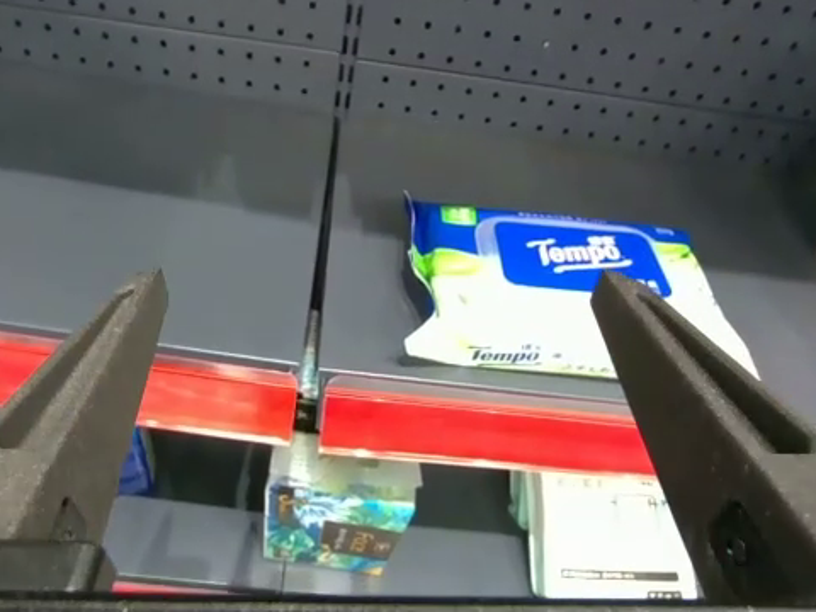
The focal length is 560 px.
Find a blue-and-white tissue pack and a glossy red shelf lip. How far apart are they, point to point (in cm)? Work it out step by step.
Blue-and-white tissue pack: pixel (509, 266), depth ≈ 32.6 cm
Glossy red shelf lip: pixel (379, 424), depth ≈ 31.5 cm
Difference in the image plane ≈ 11.7 cm
Depth difference = 32.6 - 31.5 = 1.1 cm
Distance = √(difference in the image plane² + depth difference²) = √(11.7² + 1.1²) = 11.8 cm
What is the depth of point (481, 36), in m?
0.47
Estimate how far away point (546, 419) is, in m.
0.32
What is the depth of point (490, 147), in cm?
50.8
